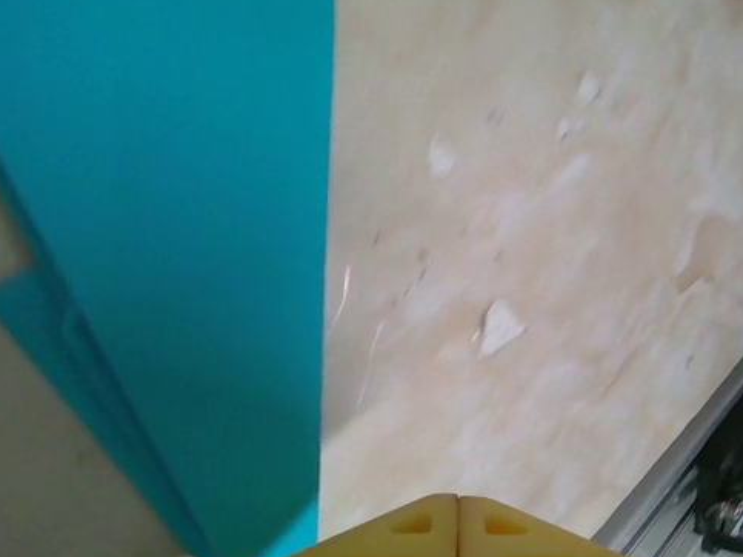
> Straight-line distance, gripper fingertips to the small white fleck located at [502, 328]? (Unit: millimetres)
52 mm.
